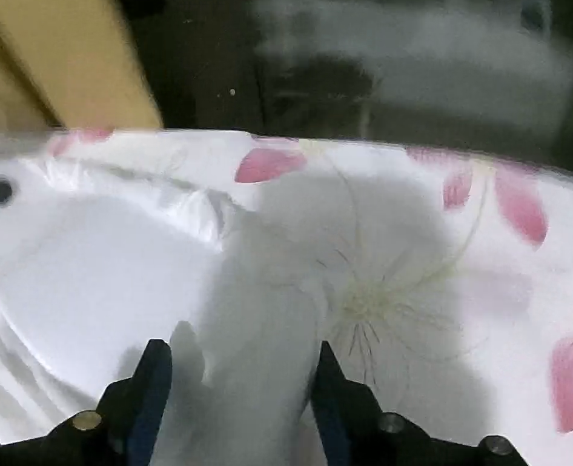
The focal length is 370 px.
distance from camera to the spot at (31, 36): 183 mm
the spot at (249, 281) farther than the spot at (61, 449) by: 103 mm
camera depth of the spot at (124, 373): 138 mm
farther target (the spot at (351, 430), the spot at (517, 236)): the spot at (517, 236)
the spot at (467, 182) camera depth: 197 mm
